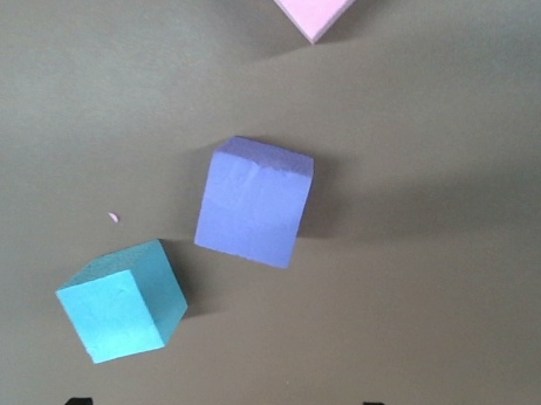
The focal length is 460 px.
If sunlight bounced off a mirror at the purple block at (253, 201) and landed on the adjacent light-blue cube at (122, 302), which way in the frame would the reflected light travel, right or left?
left
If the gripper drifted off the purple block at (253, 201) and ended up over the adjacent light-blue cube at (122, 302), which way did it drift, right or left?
left
